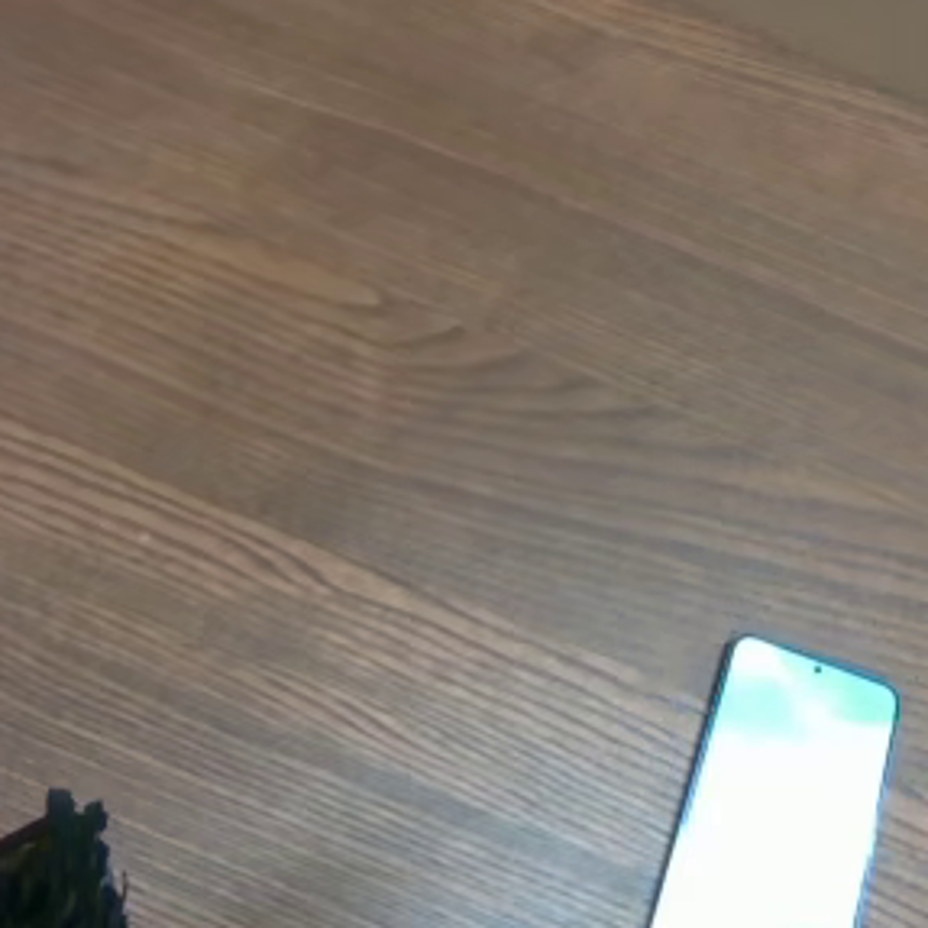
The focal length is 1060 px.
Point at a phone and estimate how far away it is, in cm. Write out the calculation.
Pixel: (758, 910)
Endpoints: (676, 837), (860, 887)
Size in the image = √((860 − 676)² + (887 − 837)²) = 191 px
Real size ≈ 7.5 cm
Distance from the camera = focal length × real size ÷ size in the image = 1060 × 7.5 ÷ 191 = 41.6 cm
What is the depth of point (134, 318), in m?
0.448
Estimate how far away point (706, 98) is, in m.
0.567
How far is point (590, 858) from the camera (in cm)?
39.5
